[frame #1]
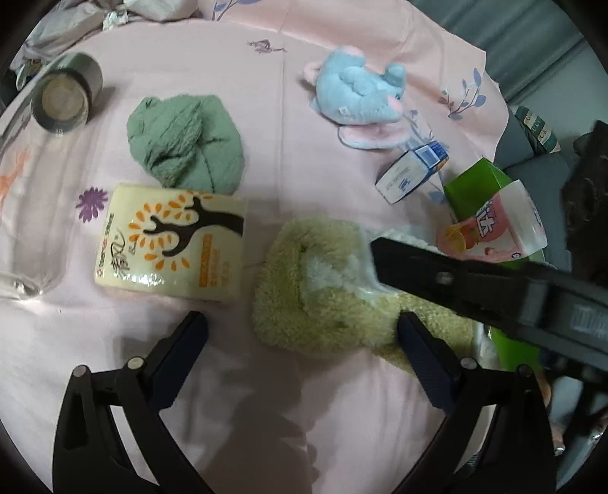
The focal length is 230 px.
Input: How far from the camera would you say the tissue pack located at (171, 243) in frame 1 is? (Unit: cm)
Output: 8.9 centimetres
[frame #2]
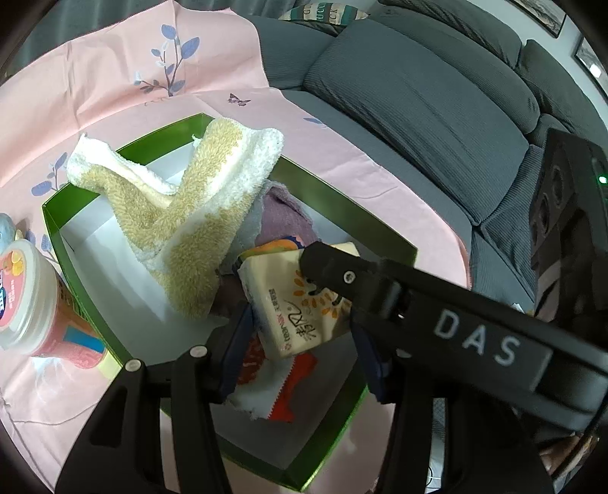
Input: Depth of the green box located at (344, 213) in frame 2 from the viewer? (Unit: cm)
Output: 20.6 centimetres
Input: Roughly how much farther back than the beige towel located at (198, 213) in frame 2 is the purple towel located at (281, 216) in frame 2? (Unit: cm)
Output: 4.0 centimetres
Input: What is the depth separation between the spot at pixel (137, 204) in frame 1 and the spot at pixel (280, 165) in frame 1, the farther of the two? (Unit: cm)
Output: 7.1 centimetres
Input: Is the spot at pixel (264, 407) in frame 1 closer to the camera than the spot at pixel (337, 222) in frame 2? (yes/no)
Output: yes
